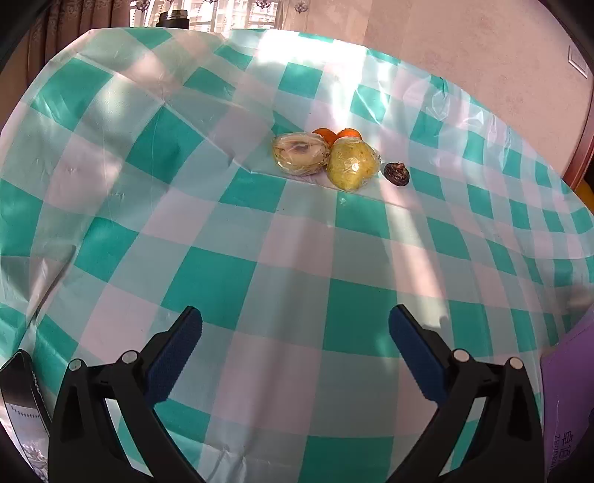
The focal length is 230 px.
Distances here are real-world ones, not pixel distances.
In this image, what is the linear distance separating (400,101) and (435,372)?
1.205ft

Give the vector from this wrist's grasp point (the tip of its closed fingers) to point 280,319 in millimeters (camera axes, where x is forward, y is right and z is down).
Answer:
(12, -10, 14)

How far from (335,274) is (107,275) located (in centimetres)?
18.4

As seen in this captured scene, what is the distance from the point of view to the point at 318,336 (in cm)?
13.8

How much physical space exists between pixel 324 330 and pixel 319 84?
32.7cm

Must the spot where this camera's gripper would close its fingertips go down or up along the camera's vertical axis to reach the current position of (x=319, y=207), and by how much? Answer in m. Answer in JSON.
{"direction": "up", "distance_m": 0.070}

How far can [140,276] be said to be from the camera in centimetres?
14.3

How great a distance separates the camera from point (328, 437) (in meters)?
0.095

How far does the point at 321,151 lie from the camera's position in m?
0.233

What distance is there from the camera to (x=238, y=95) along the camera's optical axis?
220 millimetres

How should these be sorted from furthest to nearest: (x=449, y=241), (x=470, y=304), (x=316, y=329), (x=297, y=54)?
(x=297, y=54) → (x=449, y=241) → (x=470, y=304) → (x=316, y=329)

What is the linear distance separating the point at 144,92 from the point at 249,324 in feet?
0.638

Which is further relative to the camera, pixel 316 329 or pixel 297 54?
pixel 297 54

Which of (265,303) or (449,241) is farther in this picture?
(449,241)

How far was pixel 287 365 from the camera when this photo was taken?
12.3cm

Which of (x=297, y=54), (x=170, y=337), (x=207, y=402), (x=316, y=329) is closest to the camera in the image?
(x=170, y=337)

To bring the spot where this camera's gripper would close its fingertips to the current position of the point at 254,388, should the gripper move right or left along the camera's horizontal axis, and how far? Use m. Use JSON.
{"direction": "left", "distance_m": 0.024}

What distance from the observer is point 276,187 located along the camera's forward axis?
230 mm

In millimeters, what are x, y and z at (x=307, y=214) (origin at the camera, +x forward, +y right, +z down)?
(210, 11, -27)

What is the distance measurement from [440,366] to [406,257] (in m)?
0.147

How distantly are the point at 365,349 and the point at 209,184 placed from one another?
0.202m

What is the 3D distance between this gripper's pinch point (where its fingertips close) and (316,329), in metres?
0.027

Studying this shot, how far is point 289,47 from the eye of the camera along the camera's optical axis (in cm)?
25.7

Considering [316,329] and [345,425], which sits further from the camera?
[316,329]

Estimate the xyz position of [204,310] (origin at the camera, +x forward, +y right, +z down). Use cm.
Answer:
(13.8, -6.0, 4.3)

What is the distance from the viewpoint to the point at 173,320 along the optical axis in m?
0.129

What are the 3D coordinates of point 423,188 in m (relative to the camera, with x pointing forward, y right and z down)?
(0.284, 0.182, -0.080)
